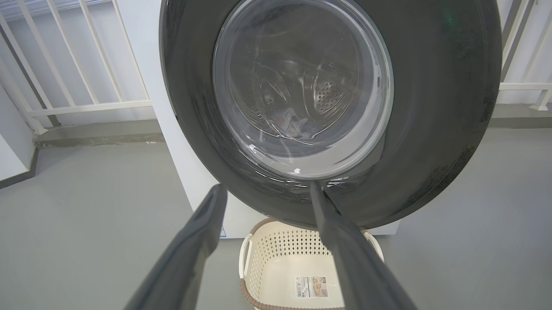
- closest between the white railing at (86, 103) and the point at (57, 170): the point at (57, 170)
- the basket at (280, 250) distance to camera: 556 mm
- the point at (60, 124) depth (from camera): 1324 mm
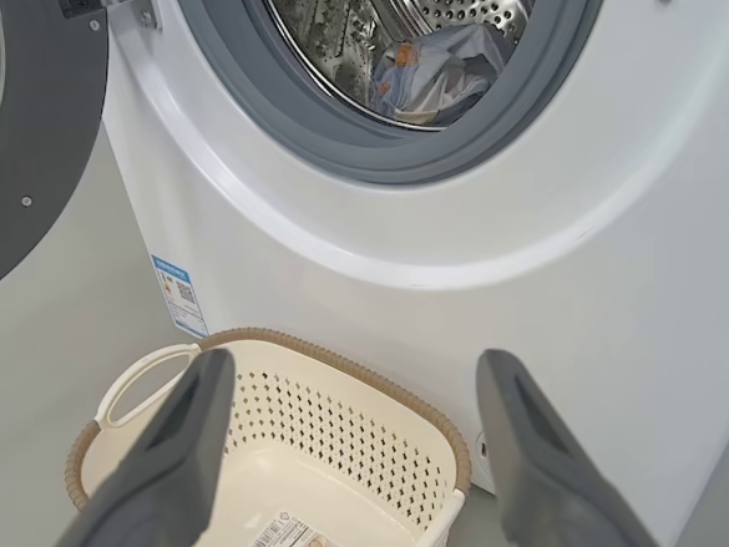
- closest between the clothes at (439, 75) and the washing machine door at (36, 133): the washing machine door
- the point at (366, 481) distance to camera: 543 mm
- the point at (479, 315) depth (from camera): 412 mm
